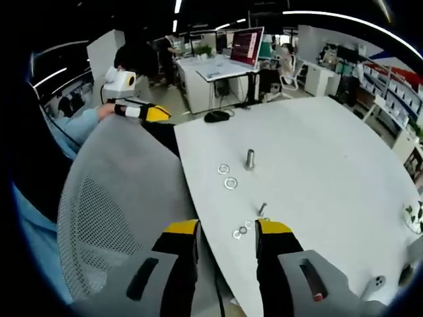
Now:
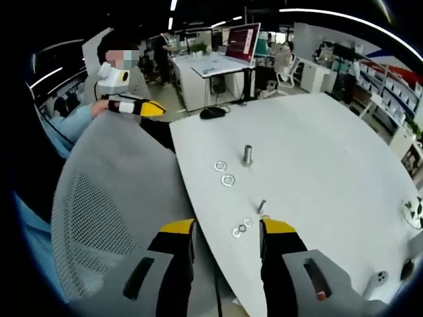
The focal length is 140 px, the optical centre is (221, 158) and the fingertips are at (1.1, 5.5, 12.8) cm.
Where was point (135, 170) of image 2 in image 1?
[140, 172]
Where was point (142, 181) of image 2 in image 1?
[147, 184]
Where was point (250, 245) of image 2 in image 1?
[249, 247]
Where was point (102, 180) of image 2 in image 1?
[108, 182]
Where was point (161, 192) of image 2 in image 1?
[165, 194]
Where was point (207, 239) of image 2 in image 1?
[208, 240]
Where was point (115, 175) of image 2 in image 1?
[121, 177]
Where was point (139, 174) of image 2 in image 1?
[144, 177]
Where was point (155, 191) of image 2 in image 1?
[159, 193]
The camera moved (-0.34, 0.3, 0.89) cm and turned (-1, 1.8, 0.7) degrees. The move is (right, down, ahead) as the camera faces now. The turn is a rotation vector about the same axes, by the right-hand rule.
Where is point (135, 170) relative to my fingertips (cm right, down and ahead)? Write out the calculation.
Match in image 1: (140, 172)
Lens distortion: too large to triangulate
Estimated depth ≈ 25.6 cm
Right of the camera ≈ -18.3 cm
Down from the camera ≈ 2.4 cm
From the fingertips = (right, down, depth) − fingertips = (-18.3, 2.4, 25.6) − (1.1, 5.5, 12.8) = (-19.4, -3.1, 12.8) cm
Between the fingers? no
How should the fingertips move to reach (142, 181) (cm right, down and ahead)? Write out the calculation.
Match in image 1: (147, 184)
Lens distortion: too large to triangulate
Estimated depth ≈ 26.1 cm
Right of the camera ≈ -16.8 cm
Down from the camera ≈ 4.9 cm
From the fingertips = (right, down, depth) − fingertips = (-16.8, 4.9, 26.1) − (1.1, 5.5, 12.8) = (-17.9, -0.6, 13.3) cm
Between the fingers? no
